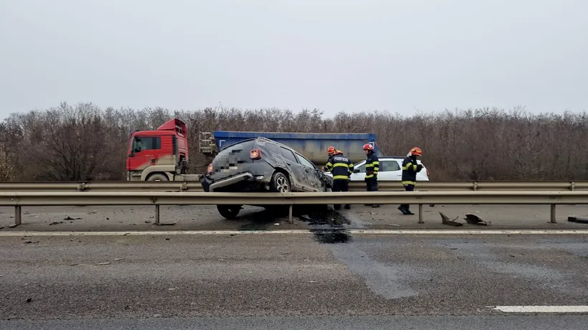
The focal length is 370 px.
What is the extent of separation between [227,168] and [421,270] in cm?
435

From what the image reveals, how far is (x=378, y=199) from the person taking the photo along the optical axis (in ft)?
24.3

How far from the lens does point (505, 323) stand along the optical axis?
3127 millimetres

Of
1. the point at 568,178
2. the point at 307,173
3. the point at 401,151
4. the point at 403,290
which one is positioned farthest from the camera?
the point at 401,151

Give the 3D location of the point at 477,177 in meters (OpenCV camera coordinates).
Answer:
(13.66, 0.94, 27.31)

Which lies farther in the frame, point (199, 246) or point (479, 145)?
point (479, 145)

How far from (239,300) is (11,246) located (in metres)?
4.40

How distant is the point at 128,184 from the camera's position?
11641mm

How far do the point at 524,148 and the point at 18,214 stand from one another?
2898 cm

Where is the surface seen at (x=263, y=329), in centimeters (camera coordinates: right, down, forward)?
(-25, 135, 301)

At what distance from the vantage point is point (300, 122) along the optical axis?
120 feet

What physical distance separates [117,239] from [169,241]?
918 millimetres

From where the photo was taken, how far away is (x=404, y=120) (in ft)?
134

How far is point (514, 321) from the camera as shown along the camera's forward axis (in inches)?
124

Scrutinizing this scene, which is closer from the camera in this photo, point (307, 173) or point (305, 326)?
point (305, 326)

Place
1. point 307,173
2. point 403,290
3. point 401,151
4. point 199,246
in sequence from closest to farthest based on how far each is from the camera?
point 403,290, point 199,246, point 307,173, point 401,151

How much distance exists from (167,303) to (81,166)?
23126mm

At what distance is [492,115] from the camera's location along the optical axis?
1371 inches

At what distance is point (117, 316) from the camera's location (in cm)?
325

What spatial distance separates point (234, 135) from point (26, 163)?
16920 mm

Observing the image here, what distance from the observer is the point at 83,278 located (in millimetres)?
4219

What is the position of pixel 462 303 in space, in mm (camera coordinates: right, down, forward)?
(1630, 1340, 3537)

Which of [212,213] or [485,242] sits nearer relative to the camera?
[485,242]
